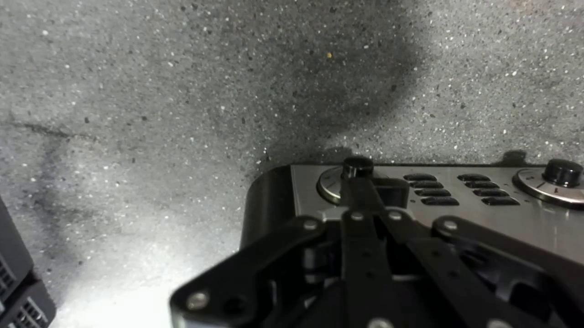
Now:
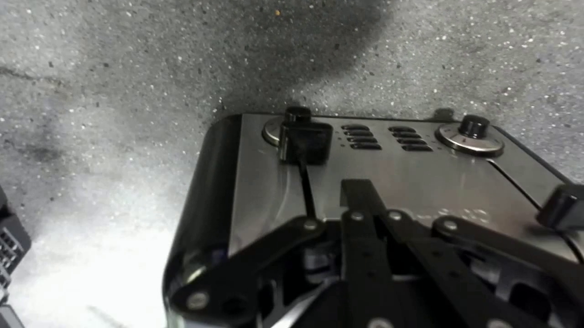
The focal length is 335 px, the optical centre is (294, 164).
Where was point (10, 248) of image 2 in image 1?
[33, 320]
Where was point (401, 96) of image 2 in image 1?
[465, 139]
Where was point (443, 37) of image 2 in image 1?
[513, 73]
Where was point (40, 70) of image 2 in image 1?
[75, 126]
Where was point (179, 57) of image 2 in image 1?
[222, 107]
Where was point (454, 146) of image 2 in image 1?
[541, 196]
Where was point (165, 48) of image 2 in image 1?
[208, 98]
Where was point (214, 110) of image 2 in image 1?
[258, 161]
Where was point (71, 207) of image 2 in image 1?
[100, 270]
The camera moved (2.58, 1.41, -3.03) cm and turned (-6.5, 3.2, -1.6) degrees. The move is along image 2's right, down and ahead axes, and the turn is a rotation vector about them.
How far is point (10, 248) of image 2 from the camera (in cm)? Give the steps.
Same point in image 1: (33, 320)
Lens distortion: small
Corrected for the turn = (33, 320) rotated by (6.5, -3.2, 1.6) degrees = (10, 274)
Disparity in y = 274 - 248 = 26 px
Pixels from centre = 274 - 164 = 110 px
Depth = (focal length * move down - pixels from centre * move ahead) / disparity = (335 * 1.41 - 110 * (-3.03)) / 26 = (472.35 - (-333.3)) / 26 = 805.65 / 26 = 31.0 cm
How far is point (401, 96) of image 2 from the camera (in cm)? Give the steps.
Same point in image 1: (465, 139)
Lens distortion: small
Corrected for the turn = (465, 139) rotated by (6.5, -3.2, 1.6) degrees = (445, 106)
Disparity in x = 445 - 401 = 44 px
Pixels from centre = 445 - 294 = 151 px
Depth = (focal length * move right - pixels from centre * move ahead) / disparity = (335 * 2.58 - 151 * (-3.03)) / 44 = (864.3 - (-457.53)) / 44 = 1321.83 / 44 = 30.0 cm
